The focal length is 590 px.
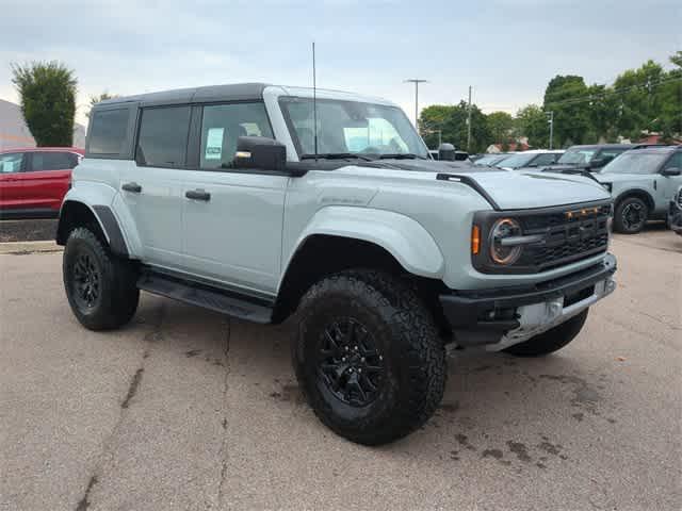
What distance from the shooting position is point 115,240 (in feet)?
15.6

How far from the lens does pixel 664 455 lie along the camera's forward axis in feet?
10.2

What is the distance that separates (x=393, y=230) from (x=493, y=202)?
1.68ft

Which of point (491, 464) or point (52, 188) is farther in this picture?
point (52, 188)

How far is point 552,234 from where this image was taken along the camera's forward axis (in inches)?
124

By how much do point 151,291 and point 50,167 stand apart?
829 cm

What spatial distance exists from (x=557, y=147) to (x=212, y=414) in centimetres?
7784

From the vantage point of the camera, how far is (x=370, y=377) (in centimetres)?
321

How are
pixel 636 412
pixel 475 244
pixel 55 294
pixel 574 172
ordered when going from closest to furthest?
pixel 475 244 < pixel 636 412 < pixel 574 172 < pixel 55 294

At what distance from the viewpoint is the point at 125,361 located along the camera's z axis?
4.46 metres

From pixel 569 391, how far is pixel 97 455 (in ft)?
9.55

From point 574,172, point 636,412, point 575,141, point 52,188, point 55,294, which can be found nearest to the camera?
point 636,412

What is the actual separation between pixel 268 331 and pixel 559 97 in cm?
8123

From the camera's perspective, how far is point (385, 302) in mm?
3027

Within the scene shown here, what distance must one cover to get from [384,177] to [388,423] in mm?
1294

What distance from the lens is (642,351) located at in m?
4.70

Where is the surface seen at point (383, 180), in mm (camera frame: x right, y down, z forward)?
(227, -405, 3203)

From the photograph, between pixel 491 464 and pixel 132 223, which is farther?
pixel 132 223

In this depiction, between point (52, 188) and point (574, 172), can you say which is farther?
point (52, 188)

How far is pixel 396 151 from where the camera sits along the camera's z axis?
4328 mm

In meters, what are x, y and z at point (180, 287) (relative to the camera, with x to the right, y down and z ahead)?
(-1.22, 0.25, 4.52)

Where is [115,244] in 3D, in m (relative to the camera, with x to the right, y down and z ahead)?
(-1.80, -0.09, 4.75)

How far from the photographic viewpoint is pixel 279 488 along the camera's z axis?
2.79 m
